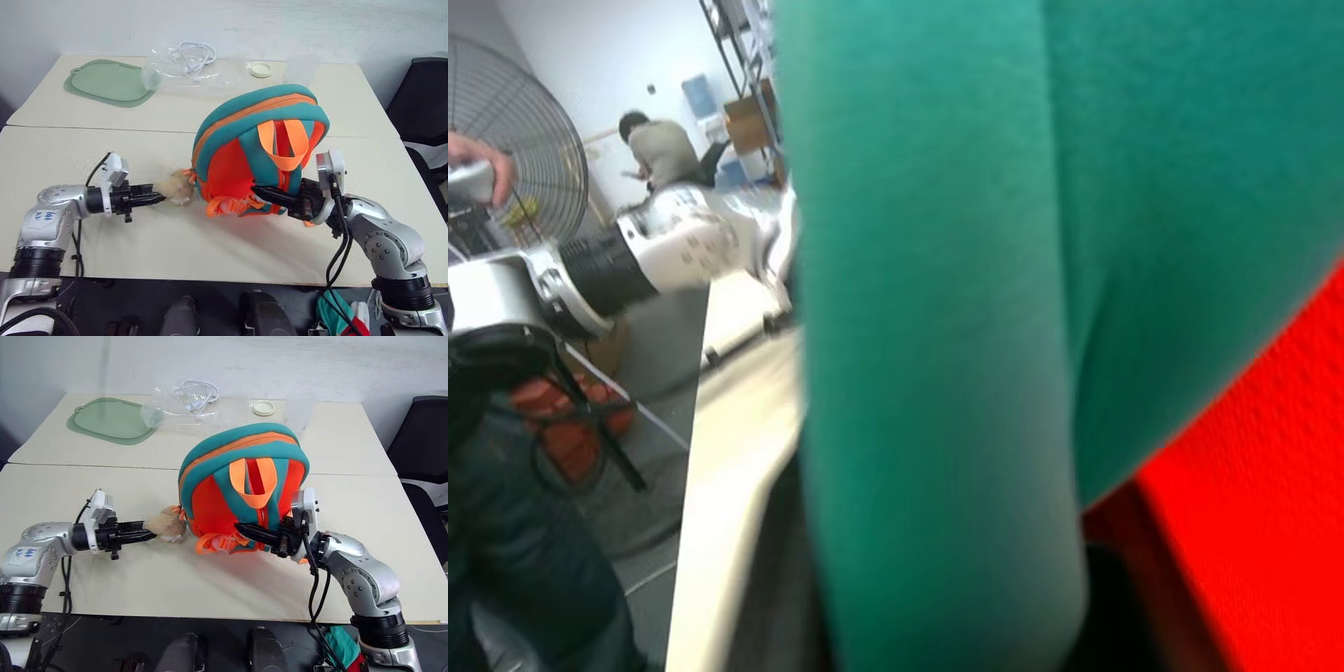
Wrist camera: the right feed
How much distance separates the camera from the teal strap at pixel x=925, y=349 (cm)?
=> Approx. 5.4 centimetres.
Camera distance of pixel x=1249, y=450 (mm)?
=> Approx. 117 millimetres.
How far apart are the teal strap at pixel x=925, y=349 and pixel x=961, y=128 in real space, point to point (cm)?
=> Approx. 2.2 centimetres.
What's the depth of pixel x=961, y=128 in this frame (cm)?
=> Approx. 5.4 centimetres.
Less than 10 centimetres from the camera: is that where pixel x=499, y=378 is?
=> No.
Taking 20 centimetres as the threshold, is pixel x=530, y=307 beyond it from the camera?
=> Yes.
